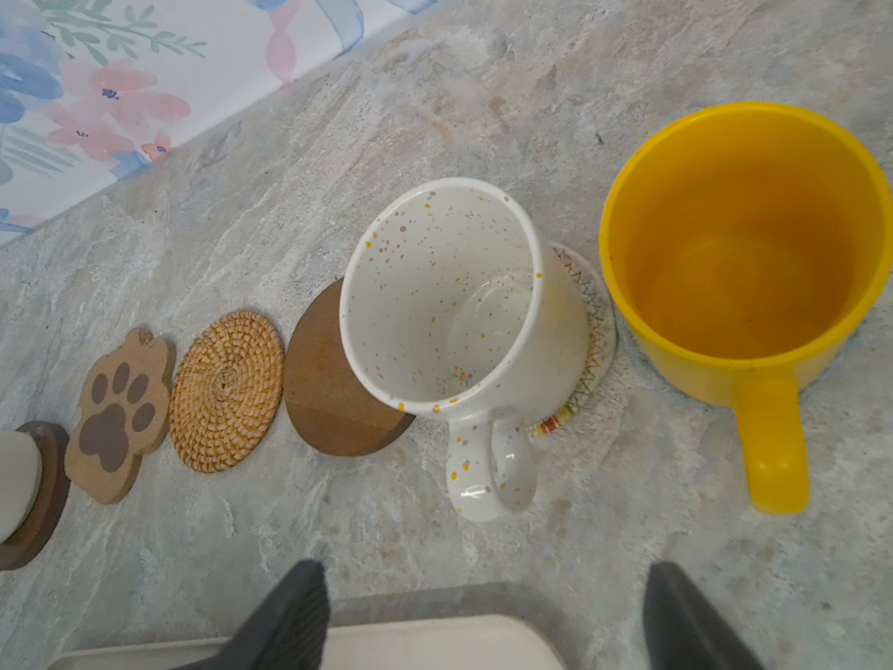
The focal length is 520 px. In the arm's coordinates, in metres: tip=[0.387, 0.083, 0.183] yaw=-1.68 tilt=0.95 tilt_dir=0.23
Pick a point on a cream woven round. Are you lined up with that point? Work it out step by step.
Cream woven round: at (230, 377)
Where the gripper would land, going straight down: (638, 556)
Error right in the image ≈ -0.270 m
Error up in the image ≈ 0.107 m
Image right, in the arm's axes = (cos(yaw), sin(yaw)) = (cos(-1.68), sin(-1.68)) = (-0.109, -0.994)
Image up, in the arm's axes = (-sin(yaw), cos(yaw)) = (0.994, -0.109)
Move = error right × image right + error up × image up = -0.270 × (-0.109, -0.994) + 0.107 × (0.994, -0.109) = (0.136, 0.257) m
Target = tip + move = (0.387, 0.083) + (0.136, 0.257) = (0.523, 0.340) m
Distance to move = √(0.136² + 0.257²) = 0.291 m
Lined up (within 0.02 m)? 0.291 ≥ 0.02, so no
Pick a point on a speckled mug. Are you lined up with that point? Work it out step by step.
Speckled mug: at (464, 309)
Where the gripper would land, going straight down: (638, 556)
Error right in the image ≈ -0.077 m
Error up in the image ≈ 0.118 m
Image right, in the arm's axes = (cos(yaw), sin(yaw)) = (cos(-1.68), sin(-1.68)) = (-0.109, -0.994)
Image up, in the arm's axes = (-sin(yaw), cos(yaw)) = (0.994, -0.109)
Move = error right × image right + error up × image up = -0.077 × (-0.109, -0.994) + 0.118 × (0.994, -0.109) = (0.126, 0.064) m
Target = tip + move = (0.387, 0.083) + (0.126, 0.064) = (0.513, 0.147) m
Distance to move = √(0.126² + 0.064²) = 0.141 m
Lined up (within 0.02 m)? 0.141 ≥ 0.02, so no
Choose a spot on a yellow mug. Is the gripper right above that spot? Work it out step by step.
Yellow mug: at (744, 286)
Where the gripper would land, going straight down: (638, 556)
Error right in the image ≈ 0.063 m
Error up in the image ≈ 0.105 m
Image right, in the arm's axes = (cos(yaw), sin(yaw)) = (cos(-1.68), sin(-1.68)) = (-0.109, -0.994)
Image up, in the arm's axes = (-sin(yaw), cos(yaw)) = (0.994, -0.109)
Move = error right × image right + error up × image up = 0.063 × (-0.109, -0.994) + 0.105 × (0.994, -0.109) = (0.098, -0.074) m
Target = tip + move = (0.387, 0.083) + (0.098, -0.074) = (0.485, 0.009) m
Distance to move = √(0.098² + (-0.074)²) = 0.123 m
Lined up (within 0.02 m)? 0.123 ≥ 0.02, so no
